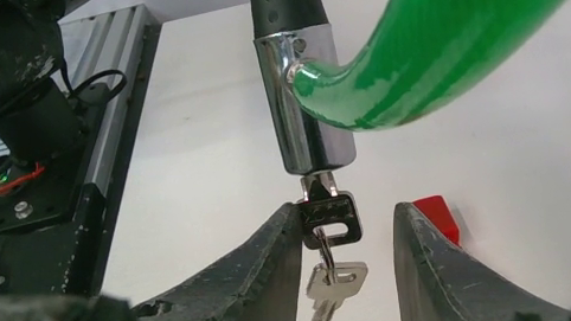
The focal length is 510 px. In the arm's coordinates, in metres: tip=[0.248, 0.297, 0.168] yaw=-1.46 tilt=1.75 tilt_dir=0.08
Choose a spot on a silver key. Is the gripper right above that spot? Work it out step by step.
Silver key: at (328, 294)
Going straight down, the gripper lands at: (346, 208)
Gap right in the picture ≈ -0.008 m
Gap up in the picture ≈ -0.016 m
Picture right, in the arm's axes = (cos(yaw), sin(yaw)) = (cos(-1.46), sin(-1.46)) = (0.111, -0.994)
Picture up, in the arm's axes = (-sin(yaw), cos(yaw)) = (0.994, 0.111)
Move = gap right × picture right + gap up × picture up = -0.008 × (0.111, -0.994) + (-0.016) × (0.994, 0.111) = (-0.017, 0.006) m
Goal = tip + move = (0.248, 0.297) + (-0.017, 0.006) = (0.231, 0.303) m
Distance to move = √((-0.017)² + 0.006²) = 0.018 m
Lined up (within 0.02 m)? 0.018 < 0.02, so yes
